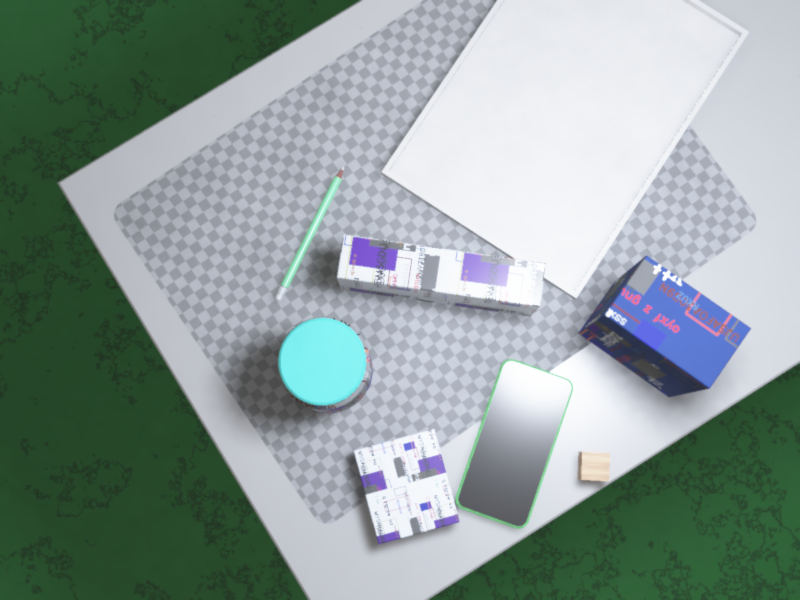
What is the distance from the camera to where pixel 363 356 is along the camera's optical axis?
3.440ft

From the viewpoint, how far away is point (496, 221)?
1175mm

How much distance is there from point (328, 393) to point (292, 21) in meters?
1.111

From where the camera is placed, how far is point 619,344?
1082 mm

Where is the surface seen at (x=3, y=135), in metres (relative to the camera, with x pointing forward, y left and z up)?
(1.999, 0.623, 0.258)

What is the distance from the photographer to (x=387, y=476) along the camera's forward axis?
3.684 feet

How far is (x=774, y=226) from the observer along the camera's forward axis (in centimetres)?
117.7

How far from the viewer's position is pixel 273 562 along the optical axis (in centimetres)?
191.9

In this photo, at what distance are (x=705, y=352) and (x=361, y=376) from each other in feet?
0.909

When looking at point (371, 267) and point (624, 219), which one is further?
point (624, 219)

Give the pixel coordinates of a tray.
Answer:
[562,122]

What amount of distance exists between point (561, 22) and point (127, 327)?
1.002 m

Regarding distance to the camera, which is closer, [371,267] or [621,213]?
[371,267]

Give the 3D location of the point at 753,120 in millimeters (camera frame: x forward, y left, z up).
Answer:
(1189, -330, 168)

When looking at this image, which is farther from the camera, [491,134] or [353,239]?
[491,134]

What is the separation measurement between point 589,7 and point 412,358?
1.217 feet

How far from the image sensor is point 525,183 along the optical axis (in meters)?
1.179

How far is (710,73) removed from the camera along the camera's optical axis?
3.909 feet
